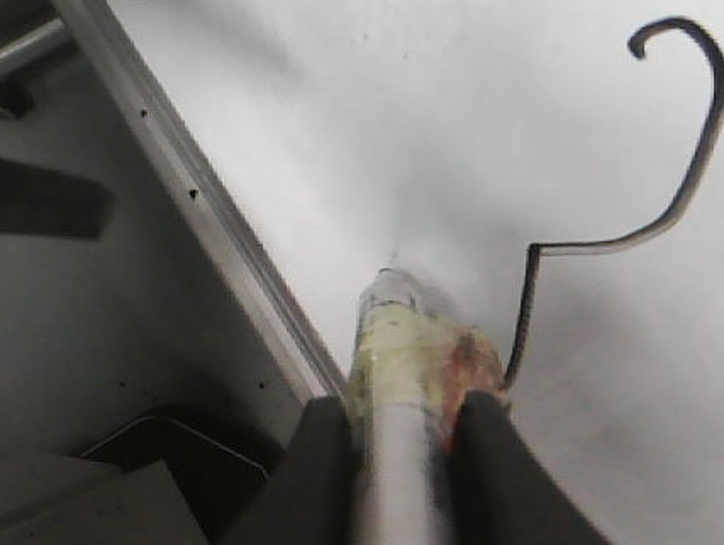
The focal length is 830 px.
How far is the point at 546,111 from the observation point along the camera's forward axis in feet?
0.60

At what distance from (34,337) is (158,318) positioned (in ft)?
0.44

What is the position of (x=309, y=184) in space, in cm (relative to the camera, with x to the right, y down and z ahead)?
(-1.5, -2.6, 24.0)

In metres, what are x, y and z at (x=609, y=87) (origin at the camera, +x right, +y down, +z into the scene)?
(0.053, -0.039, 0.173)

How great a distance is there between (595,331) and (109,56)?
190mm

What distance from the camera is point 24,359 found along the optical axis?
0.96m

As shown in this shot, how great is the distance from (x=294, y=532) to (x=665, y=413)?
0.13m

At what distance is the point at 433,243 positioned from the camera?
216mm

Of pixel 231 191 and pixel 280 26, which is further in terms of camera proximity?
pixel 231 191

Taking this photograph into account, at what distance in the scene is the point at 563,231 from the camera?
19.0 cm

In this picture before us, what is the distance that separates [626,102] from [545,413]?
3.14 inches

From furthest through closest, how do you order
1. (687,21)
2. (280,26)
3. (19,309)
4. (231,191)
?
(19,309)
(231,191)
(280,26)
(687,21)

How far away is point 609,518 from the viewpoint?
0.663 feet

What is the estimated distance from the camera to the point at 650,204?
174 millimetres

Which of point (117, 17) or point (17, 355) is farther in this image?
point (17, 355)

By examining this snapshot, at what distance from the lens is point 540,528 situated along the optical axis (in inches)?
3.16

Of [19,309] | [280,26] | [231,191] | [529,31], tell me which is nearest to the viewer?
[529,31]

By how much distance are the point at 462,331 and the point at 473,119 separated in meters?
0.06

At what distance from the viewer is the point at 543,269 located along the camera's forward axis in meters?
0.20

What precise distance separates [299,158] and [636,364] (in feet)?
0.36

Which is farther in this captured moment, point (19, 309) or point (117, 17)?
point (19, 309)

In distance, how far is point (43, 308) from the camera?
95.3 centimetres

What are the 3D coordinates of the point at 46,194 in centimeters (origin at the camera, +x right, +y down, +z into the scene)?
(-6.0, -1.5, 16.2)
